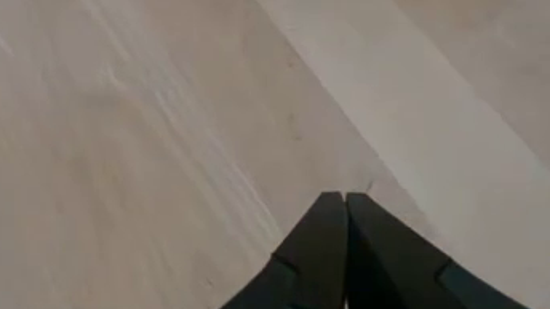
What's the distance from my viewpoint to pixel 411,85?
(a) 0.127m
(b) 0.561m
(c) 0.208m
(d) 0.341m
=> c
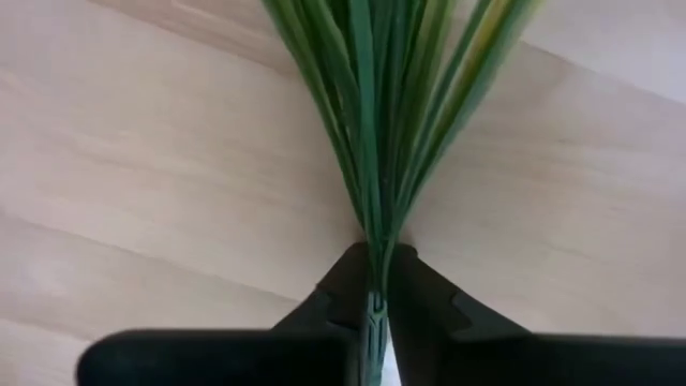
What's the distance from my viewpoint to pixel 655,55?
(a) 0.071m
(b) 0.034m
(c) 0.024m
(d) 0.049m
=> a
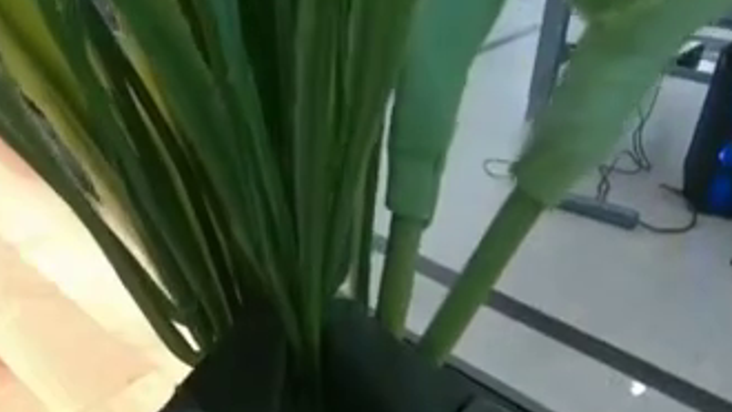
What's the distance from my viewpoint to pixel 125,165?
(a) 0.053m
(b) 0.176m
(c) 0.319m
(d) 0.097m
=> d
